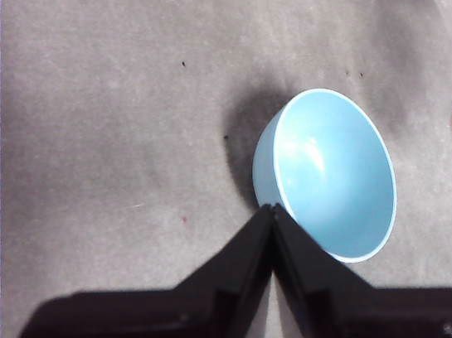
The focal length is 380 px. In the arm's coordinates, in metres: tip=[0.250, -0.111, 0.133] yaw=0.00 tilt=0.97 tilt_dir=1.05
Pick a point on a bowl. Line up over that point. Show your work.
Bowl: at (328, 172)
Spot straight below the gripper: (143, 268)
Offset right in the picture ≈ 0.144 m
Offset up in the picture ≈ 0.086 m
Picture right, in the arm's axes = (cos(yaw), sin(yaw)) = (cos(0.00), sin(0.00)) = (1.000, 0.000)
Picture up, in the arm's axes = (-sin(yaw), cos(yaw)) = (0.000, 1.000)
Move = offset right * picture right + offset up * picture up = 0.144 * (1.000, 0.000) + 0.086 * (0.000, 1.000) = (0.144, 0.086) m
Target = tip + move = (0.250, -0.111) + (0.144, 0.086) = (0.394, -0.025) m
Distance to move = sqrt(0.144^2 + 0.086^2) = 0.168 m
Lined up already (within 0.02 m)? 0.168 >= 0.02, so no
